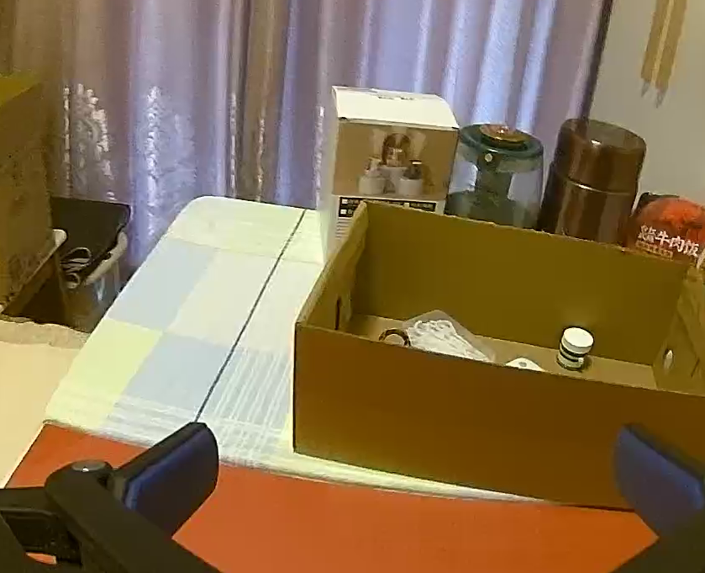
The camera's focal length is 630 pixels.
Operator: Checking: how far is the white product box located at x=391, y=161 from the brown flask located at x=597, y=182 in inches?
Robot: 9.3 inches
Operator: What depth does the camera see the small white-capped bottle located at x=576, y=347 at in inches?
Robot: 22.9 inches
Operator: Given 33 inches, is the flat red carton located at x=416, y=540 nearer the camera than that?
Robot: yes
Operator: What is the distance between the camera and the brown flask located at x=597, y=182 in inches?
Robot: 26.3 inches
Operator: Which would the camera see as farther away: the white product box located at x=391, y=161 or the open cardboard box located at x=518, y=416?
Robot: the white product box
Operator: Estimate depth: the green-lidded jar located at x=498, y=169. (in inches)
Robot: 26.5 inches
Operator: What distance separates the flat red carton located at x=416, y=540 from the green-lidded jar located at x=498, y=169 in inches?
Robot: 16.4 inches
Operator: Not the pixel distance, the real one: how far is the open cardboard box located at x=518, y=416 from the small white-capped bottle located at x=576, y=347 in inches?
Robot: 7.8 inches
